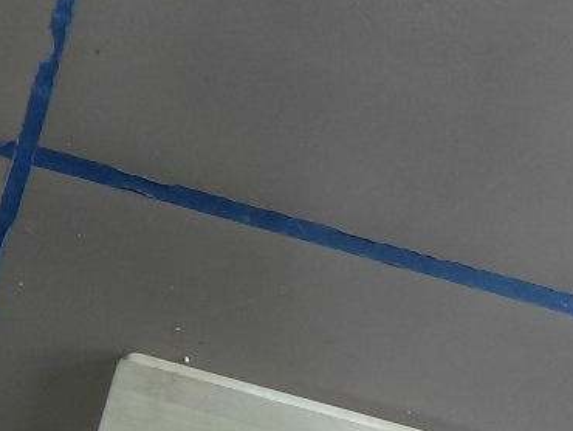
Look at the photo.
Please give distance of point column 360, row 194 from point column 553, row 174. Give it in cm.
9.7 cm
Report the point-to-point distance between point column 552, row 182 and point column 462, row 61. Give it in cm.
7.5 cm
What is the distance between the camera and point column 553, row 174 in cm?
34.8 cm
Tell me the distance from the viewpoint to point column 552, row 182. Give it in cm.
34.9 cm
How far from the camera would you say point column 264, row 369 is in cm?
35.4 cm
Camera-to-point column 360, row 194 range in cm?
35.3 cm
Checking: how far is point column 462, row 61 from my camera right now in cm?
35.1 cm
